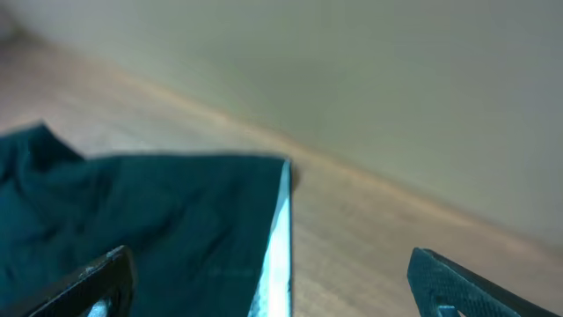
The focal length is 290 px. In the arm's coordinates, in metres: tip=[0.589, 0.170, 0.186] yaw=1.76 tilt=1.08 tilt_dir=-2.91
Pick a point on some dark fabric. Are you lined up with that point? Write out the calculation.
Dark fabric: pixel (182, 207)
Spot straight below the gripper: below the picture
Gap right in the picture ≈ -0.128 m
Gap up in the picture ≈ 0.125 m
Picture right, in the arm's axes = (cos(yaw), sin(yaw)) = (cos(1.76), sin(1.76)) = (-0.188, 0.982)
Picture up, in the arm's axes = (-sin(yaw), cos(yaw)) = (-0.982, -0.188)
Move = gap right × picture right + gap up × picture up = -0.128 × (-0.188, 0.982) + 0.125 × (-0.982, -0.188) = (-0.099, -0.149) m
Target = tip + move = (0.589, 0.170) + (-0.099, -0.149) = (0.490, 0.021) m
Distance to move = √((-0.099)² + (-0.149)²) = 0.179 m
Lined up (within 0.02 m)? 0.179 ≥ 0.02, so no
